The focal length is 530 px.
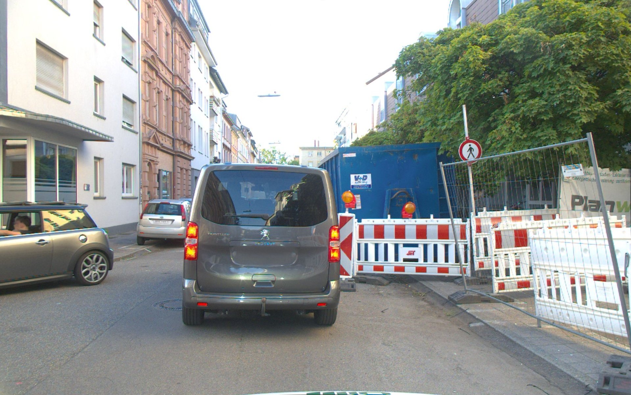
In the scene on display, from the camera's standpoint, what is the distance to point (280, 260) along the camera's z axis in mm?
5805

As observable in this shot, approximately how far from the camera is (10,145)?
17906mm

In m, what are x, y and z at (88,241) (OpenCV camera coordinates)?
(-4.02, 0.78, 9.19)

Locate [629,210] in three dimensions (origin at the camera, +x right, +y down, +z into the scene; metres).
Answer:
(5.81, 0.29, 9.99)

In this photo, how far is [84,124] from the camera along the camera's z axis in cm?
1824

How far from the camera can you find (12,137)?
1445 centimetres

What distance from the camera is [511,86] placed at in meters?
10.6

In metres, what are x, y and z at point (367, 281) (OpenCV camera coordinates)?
(0.86, 1.52, 9.64)

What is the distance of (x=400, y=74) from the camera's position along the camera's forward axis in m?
11.7

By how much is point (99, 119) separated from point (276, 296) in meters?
16.5

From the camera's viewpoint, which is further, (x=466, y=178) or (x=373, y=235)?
(x=466, y=178)

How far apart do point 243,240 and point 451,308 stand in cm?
346

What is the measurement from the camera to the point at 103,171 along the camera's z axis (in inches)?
801

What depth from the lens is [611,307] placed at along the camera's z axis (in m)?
5.18

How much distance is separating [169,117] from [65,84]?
49.4ft

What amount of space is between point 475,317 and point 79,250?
256 inches

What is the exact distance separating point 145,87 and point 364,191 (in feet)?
59.2

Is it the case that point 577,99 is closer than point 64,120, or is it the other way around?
point 577,99

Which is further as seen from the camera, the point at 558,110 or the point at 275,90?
the point at 275,90

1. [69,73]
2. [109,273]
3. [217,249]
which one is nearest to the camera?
[217,249]

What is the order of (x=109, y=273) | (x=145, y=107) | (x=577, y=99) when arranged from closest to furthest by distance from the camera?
(x=577, y=99)
(x=109, y=273)
(x=145, y=107)

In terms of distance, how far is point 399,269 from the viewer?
9829mm

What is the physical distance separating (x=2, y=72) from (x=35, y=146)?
89.7 inches
